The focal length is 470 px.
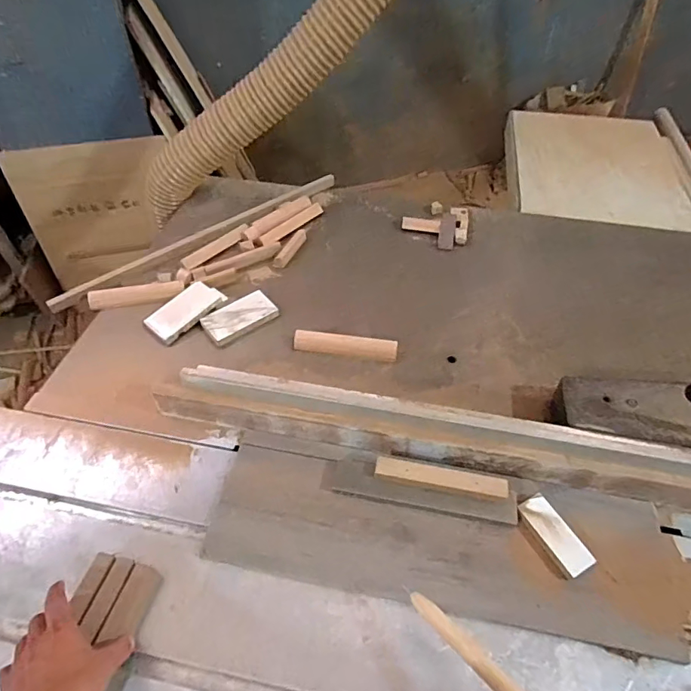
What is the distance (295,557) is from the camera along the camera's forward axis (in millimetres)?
594

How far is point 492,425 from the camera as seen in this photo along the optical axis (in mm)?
645

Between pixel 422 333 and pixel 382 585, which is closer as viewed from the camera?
pixel 382 585

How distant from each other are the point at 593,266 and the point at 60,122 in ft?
5.424

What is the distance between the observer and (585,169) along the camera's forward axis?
126.7 cm

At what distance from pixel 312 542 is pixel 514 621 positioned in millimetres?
256

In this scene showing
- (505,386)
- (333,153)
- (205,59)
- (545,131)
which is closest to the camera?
(505,386)

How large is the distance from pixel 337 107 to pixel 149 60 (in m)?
1.062

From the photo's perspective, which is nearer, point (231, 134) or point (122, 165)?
point (231, 134)

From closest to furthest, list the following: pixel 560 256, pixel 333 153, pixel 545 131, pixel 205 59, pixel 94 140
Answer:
pixel 560 256 < pixel 545 131 < pixel 94 140 < pixel 205 59 < pixel 333 153

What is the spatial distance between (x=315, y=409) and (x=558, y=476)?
343mm

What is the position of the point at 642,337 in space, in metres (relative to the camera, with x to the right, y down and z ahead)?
(0.552, -0.015, 0.883)

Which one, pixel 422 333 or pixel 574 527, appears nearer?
pixel 574 527

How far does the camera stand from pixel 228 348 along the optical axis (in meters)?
0.833

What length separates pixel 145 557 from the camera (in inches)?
23.86

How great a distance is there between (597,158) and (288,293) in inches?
38.82

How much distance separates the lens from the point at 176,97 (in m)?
1.727

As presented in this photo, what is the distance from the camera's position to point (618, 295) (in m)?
0.963

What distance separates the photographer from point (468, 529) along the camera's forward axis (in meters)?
0.620

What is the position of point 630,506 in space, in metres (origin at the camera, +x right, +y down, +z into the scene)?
(0.382, 0.216, 0.636)

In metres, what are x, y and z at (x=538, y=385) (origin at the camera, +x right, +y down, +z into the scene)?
(0.317, 0.066, 0.776)

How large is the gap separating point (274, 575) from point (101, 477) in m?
0.288

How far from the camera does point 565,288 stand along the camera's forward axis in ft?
3.153
